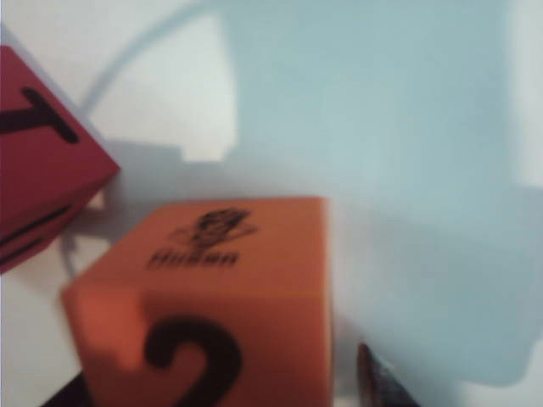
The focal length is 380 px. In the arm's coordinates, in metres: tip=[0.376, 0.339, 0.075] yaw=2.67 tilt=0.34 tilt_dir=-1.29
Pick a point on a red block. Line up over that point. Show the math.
Red block: pixel (53, 165)
Spot straight below the gripper: (272, 290)
Gap right in the picture ~ -0.057 m
Gap up in the picture ~ 0.041 m
Picture right, in the arm's axes = (cos(yaw), sin(yaw)) = (cos(2.67), sin(2.67)) = (-0.891, 0.454)
Picture up, in the arm's axes = (-sin(yaw), cos(yaw)) = (-0.454, -0.891)
Move = gap right * picture right + gap up * picture up = -0.057 * (-0.891, 0.454) + 0.041 * (-0.454, -0.891) = (0.032, -0.062) m
Target = tip + move = (0.376, 0.339) + (0.032, -0.062) = (0.408, 0.277) m
Length of the move = sqrt(0.032**2 + (-0.062)**2) = 0.070 m
Lined up already (within 0.02 m)? 0.070 >= 0.02, so no
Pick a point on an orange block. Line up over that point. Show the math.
Orange block: pixel (202, 311)
Spot straight below the gripper: (272, 290)
Gap right in the picture ~ 0.000 m
Gap up in the picture ~ 0.024 m, ignoring height (the point only appears below the landing spot because of the viewpoint)
Picture right, in the arm's axes = (cos(yaw), sin(yaw)) = (cos(2.67), sin(2.67)) = (-0.891, 0.454)
Picture up, in the arm's axes = (-sin(yaw), cos(yaw)) = (-0.454, -0.891)
Move = gap right * picture right + gap up * picture up = 0.000 * (-0.891, 0.454) + 0.024 * (-0.454, -0.891) = (-0.011, -0.021) m
Target = tip + move = (0.376, 0.339) + (-0.011, -0.021) = (0.365, 0.318) m
Length of the move = sqrt((-0.011)**2 + (-0.021)**2) = 0.024 m
Lined up already (within 0.02 m)? 0.024 >= 0.02, so no
